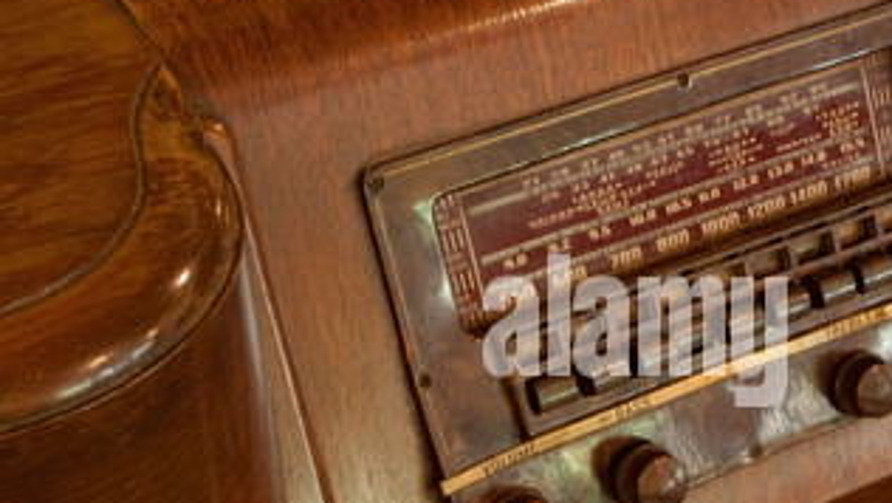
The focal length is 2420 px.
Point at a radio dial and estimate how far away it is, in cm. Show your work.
Location: (650, 478)
Edges: (613, 464), (687, 495)
Apparent span = sqrt((687 - 613)**2 + (495 - 464)**2) = 80 px
Real span ~ 3.2 cm
Distance = focal length * real span / apparent span = 2420 * 3.2 / 80 = 96.8 cm
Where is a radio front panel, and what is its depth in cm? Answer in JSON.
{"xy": [692, 275], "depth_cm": 100.3}
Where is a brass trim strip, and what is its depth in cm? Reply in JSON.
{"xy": [724, 374], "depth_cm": 101.8}
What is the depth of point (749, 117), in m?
1.014
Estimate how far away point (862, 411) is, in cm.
103.4
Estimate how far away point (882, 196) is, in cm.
104.4
